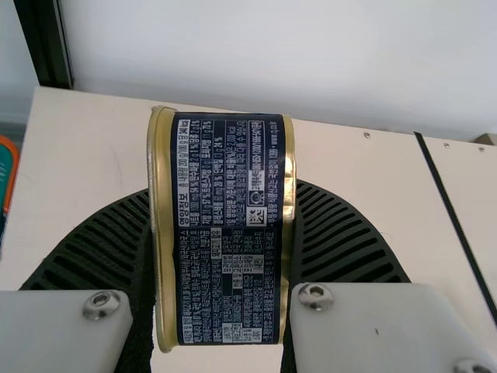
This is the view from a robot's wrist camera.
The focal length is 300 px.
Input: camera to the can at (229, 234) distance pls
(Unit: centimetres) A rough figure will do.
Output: 10cm
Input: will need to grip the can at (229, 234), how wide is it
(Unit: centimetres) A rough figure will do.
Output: 5cm
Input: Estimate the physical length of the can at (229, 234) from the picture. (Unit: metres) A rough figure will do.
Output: 0.08m
